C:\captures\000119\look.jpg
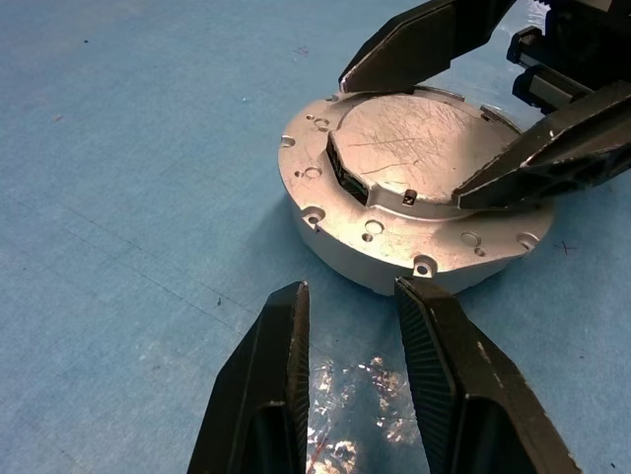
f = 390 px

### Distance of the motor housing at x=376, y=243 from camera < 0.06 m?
no

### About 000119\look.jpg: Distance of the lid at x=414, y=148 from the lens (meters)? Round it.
0.13 m

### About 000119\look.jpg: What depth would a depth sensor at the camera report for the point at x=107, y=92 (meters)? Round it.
0.21 m

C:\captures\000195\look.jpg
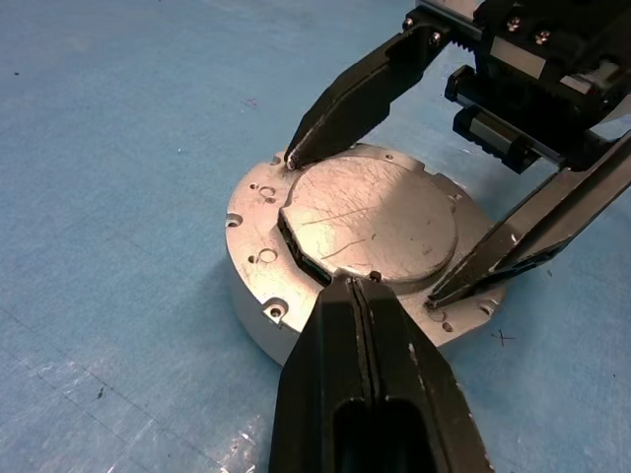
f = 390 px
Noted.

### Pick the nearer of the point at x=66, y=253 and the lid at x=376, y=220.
the lid at x=376, y=220

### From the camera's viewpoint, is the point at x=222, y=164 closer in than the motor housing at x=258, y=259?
no

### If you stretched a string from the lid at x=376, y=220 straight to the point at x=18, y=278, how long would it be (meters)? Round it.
0.13 m

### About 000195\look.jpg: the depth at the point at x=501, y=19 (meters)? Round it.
0.12 m

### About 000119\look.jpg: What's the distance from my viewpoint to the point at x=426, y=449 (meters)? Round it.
0.08 m

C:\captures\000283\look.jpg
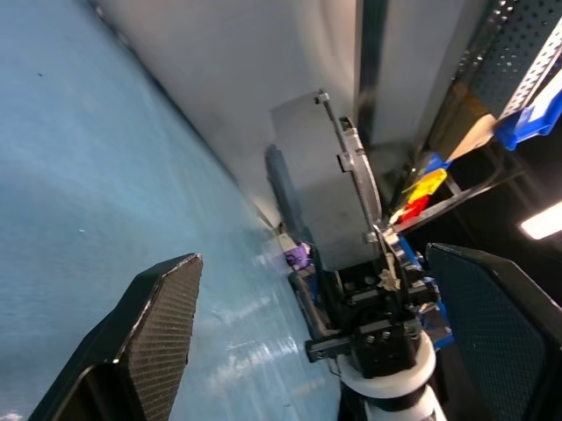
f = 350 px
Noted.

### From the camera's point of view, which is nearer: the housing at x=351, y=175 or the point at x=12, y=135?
the housing at x=351, y=175

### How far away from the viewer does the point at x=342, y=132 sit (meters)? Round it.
0.13 m

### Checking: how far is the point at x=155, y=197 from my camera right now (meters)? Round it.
0.34 m

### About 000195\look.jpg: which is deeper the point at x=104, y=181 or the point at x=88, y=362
the point at x=104, y=181

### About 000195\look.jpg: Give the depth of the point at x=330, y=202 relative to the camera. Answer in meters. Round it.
0.12 m

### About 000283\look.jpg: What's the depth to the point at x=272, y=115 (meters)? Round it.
0.15 m

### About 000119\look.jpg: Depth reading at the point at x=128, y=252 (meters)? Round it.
0.15 m

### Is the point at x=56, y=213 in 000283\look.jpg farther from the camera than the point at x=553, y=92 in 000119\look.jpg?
yes

